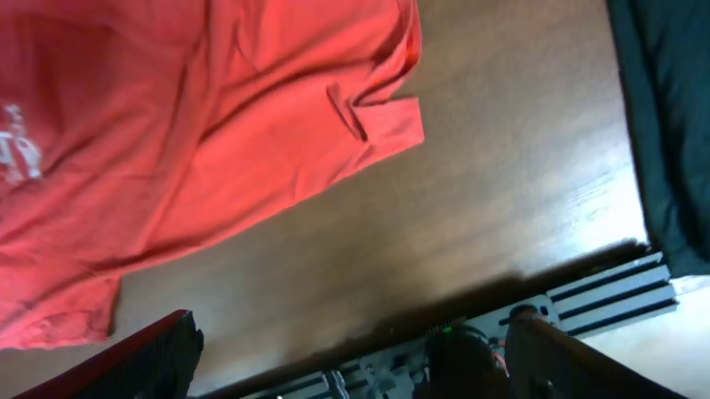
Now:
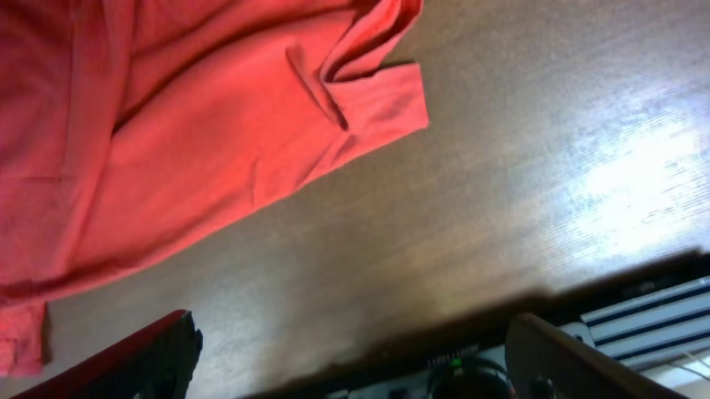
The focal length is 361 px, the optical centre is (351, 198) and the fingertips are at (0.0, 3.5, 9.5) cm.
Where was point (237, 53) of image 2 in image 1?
[293, 89]
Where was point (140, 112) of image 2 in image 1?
[220, 128]
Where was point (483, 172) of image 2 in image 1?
[465, 176]
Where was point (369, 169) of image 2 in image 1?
[382, 172]
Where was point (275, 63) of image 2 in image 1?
[318, 96]
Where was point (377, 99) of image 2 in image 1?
[388, 120]
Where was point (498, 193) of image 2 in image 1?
[478, 193]
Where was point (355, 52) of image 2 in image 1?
[373, 88]
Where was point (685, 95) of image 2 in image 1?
[607, 122]
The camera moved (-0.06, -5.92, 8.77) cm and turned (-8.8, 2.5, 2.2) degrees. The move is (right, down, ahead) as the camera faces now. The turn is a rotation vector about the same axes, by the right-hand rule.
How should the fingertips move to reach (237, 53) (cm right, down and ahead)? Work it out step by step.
Match in image 1: (293, 89)
Lens distortion: small
Without the rotation = (293, 89) rotated by (8.8, -2.5, -2.2) degrees = (267, 27)
Parallax in x = 267 - 237 = 30 px
Pixels from centre = 267 - 351 = -84 px
Depth = (focal length * move right - pixels from centre * move ahead) / parallax = (361 * (-0.06) - (-84) * 8.77) / 30 = (-21.66 - (-736.68)) / 30 = 715.02 / 30 = 23.8 cm
Right of the camera = (x - centre x) * depth / focal length = (237 - 351) * 23.8 / 361 = -7.5 cm
Down from the camera = (y - centre y) * depth / focal length = (53 - 198) * 23.8 / 361 = -9.6 cm
From the fingertips = (right, down, depth) - fingertips = (-7.5, -9.6, 23.8) - (0.0, 3.5, 9.5) = (-7.5, -13.1, 14.3) cm
Between the fingers? no
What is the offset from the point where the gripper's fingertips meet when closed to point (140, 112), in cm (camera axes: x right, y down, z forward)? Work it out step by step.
Match in image 1: (220, 128)
Lens distortion: small
Without the rotation = (220, 128) rotated by (8.8, -2.5, -2.2) degrees = (192, 72)
Parallax in x = 192 - 140 = 52 px
Pixels from centre = 192 - 351 = -159 px
Depth = (focal length * move right - pixels from centre * move ahead) / parallax = (361 * (-0.06) - (-159) * 8.77) / 52 = (-21.66 - (-1394.43)) / 52 = 1372.77 / 52 = 26.4 cm
Right of the camera ≈ -15.7 cm
Down from the camera ≈ -6.3 cm
From the fingertips = (right, down, depth) - fingertips = (-15.7, -6.3, 26.4) - (0.0, 3.5, 9.5) = (-15.7, -9.8, 16.9) cm
Between the fingers? no
